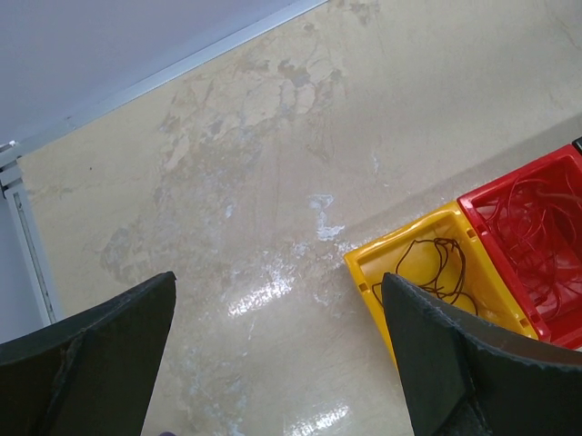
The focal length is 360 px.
By how much does the camera's distance to pixel (93,186) exceed its distance to pixel (36,408) (cm)? A rough figure will do. Spell it out.
Answer: Forty centimetres.
Range to pixel (475,142) (cm)? A rough figure will do. Spell it out.
Answer: Forty-two centimetres.
please estimate depth for pixel (493,103)
Give it in cm. A rough figure will do. Spell it out.
Answer: Forty-two centimetres.
From the camera, how far is pixel (494,174) (cm)? A rough figure will do. Spell it out.
Answer: Forty-one centimetres.
Ranking pixel (401,320) and pixel (338,66) by distance from the camera, which comes out farther?
Answer: Pixel (338,66).
Pixel (36,408) from pixel (475,142), distance (cm)? A rough figure will do. Spell it out.
Answer: Forty-six centimetres.
Distance, pixel (93,186) to pixel (494,174) (cm)? A rough figure will do. Spell it out.
Answer: Fifty centimetres.
